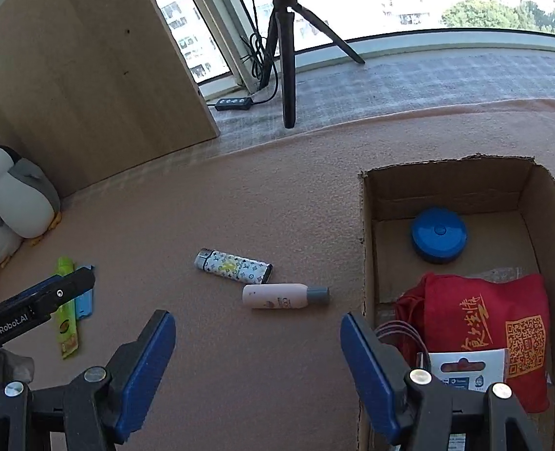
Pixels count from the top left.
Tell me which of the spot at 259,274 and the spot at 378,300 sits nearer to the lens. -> The spot at 378,300
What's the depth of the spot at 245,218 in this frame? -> 324mm
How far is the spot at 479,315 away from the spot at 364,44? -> 482mm
